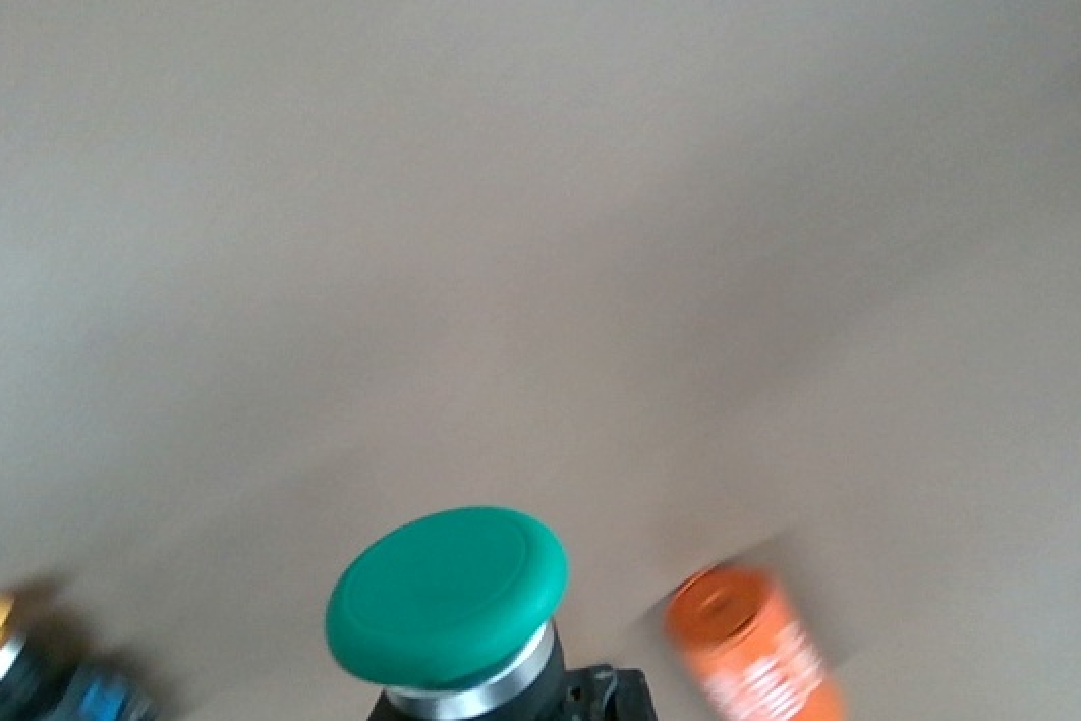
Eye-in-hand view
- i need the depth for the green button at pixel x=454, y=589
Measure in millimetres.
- It's 127 mm away.
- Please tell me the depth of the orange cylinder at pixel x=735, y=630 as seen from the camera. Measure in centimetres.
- Looks like 30.0 cm.
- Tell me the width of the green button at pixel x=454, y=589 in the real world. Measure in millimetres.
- It measures about 41 mm.
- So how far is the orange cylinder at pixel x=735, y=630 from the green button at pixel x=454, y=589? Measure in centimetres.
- It comes to 19.9 cm.
